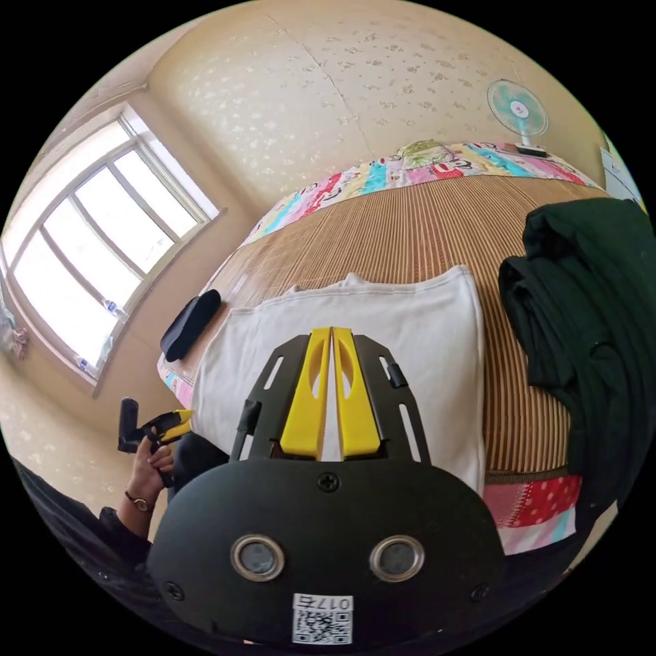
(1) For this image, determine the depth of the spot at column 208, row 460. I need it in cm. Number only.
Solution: 40.4
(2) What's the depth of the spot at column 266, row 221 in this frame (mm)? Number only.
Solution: 1487
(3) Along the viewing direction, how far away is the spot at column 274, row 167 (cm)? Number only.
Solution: 149.1
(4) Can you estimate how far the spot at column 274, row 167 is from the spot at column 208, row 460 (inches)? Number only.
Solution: 92.9
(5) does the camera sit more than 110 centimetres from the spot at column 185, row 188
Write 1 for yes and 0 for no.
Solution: 1
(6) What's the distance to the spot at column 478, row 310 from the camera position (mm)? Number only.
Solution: 248
